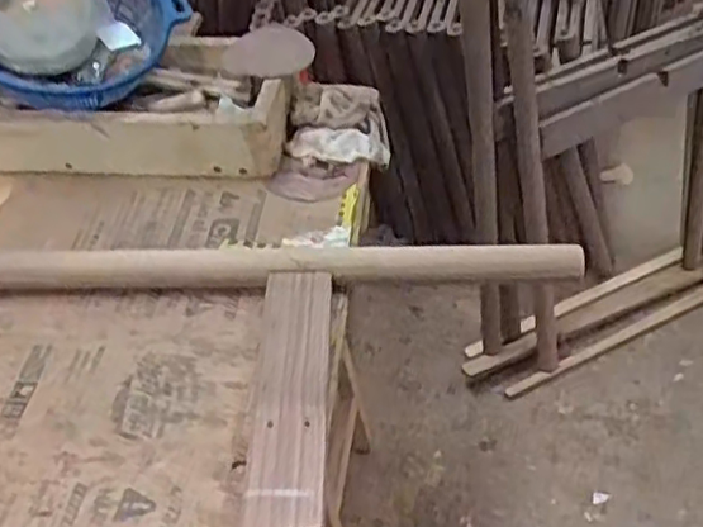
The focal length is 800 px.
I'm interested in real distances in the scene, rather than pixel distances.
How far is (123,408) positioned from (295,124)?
0.433 meters

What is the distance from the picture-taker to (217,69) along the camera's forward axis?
1.027 meters

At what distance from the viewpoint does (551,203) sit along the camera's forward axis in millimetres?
1645

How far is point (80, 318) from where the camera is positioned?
819mm

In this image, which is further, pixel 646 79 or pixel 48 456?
pixel 646 79

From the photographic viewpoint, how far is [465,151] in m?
1.653

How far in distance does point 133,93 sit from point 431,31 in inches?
29.40

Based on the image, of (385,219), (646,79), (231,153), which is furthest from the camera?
(385,219)

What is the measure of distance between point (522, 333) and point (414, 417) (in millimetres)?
315

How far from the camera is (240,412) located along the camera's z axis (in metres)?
0.731

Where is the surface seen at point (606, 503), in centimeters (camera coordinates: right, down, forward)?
(47.9, 45.2, 149.3)

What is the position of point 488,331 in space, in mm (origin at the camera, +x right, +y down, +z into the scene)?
(298, 148, 1741)

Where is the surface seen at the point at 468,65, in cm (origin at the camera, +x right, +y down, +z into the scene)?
(19.8, -33.6, 136.1)

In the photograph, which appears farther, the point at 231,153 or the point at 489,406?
the point at 489,406

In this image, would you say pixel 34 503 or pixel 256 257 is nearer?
pixel 34 503

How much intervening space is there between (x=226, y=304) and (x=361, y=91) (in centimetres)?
36.9

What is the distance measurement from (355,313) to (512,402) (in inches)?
15.05

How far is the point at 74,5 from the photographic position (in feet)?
3.158

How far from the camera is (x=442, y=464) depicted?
157.0 centimetres

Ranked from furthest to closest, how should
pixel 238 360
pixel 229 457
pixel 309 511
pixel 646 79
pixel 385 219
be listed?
1. pixel 385 219
2. pixel 646 79
3. pixel 238 360
4. pixel 229 457
5. pixel 309 511

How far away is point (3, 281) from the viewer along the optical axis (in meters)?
0.835

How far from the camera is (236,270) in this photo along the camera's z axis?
831 mm

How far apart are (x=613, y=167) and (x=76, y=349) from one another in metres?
1.611
